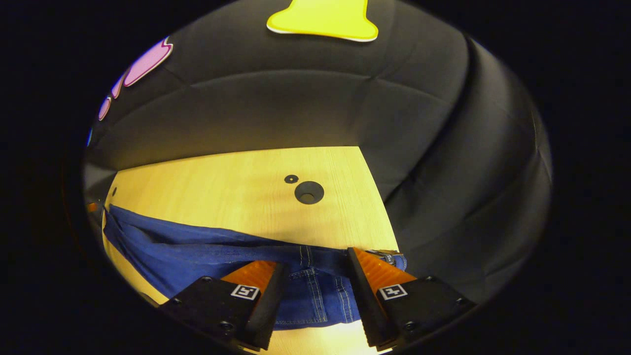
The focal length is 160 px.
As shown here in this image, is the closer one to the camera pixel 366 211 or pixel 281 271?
pixel 281 271

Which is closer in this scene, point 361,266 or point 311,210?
point 361,266

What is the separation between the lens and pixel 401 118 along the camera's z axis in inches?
11.35

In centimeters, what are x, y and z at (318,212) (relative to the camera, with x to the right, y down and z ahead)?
(0.3, 5.2, 23.2)

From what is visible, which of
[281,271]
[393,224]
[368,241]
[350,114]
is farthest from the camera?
[393,224]

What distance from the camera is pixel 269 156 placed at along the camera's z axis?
0.319 metres

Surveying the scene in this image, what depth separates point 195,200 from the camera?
23.0cm

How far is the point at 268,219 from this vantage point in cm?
21.9

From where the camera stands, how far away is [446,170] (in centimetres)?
34.9

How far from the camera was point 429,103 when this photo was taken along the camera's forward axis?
0.795 ft

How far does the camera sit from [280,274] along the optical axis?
9.9cm

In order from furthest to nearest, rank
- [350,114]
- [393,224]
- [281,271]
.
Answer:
[393,224]
[350,114]
[281,271]

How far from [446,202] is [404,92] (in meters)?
0.378

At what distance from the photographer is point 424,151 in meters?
0.392

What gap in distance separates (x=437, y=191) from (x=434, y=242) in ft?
0.699

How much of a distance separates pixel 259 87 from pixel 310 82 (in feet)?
0.269

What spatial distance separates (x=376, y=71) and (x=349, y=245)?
31.1cm

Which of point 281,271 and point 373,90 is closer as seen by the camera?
point 281,271

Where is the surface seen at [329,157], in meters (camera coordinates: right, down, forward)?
(0.026, -0.056, 0.323)

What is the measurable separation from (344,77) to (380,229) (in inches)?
10.90

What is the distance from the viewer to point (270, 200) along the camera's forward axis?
0.242 meters

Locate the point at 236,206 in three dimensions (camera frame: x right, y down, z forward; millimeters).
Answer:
(-129, 47, 230)

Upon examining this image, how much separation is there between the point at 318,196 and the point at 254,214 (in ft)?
0.348
